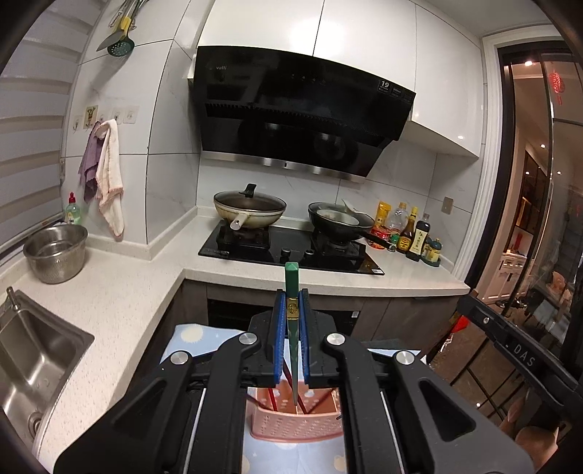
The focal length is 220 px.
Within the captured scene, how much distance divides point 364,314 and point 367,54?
1.074 meters

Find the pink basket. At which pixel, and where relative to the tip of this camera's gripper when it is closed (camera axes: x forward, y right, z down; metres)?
[294, 423], offset (0.120, 0.005, 0.247)

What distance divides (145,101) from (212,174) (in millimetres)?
669

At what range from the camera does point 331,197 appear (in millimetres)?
1269

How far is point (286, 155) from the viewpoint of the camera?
108.5 centimetres

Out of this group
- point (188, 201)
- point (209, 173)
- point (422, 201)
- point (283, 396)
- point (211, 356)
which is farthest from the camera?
point (422, 201)

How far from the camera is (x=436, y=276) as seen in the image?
96.7cm

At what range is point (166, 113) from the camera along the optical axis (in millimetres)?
597

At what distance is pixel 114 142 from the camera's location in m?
0.497

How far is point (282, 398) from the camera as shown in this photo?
309mm

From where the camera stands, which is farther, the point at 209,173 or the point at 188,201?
the point at 209,173

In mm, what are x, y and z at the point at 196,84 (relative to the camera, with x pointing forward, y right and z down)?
(672, -375, -599)

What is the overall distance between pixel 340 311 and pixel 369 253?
419 millimetres

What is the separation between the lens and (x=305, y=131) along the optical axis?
0.980 metres

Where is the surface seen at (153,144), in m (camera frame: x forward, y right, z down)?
(0.574, -0.443, -0.295)

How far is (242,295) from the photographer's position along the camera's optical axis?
2.470ft

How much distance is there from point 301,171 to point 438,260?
947 millimetres
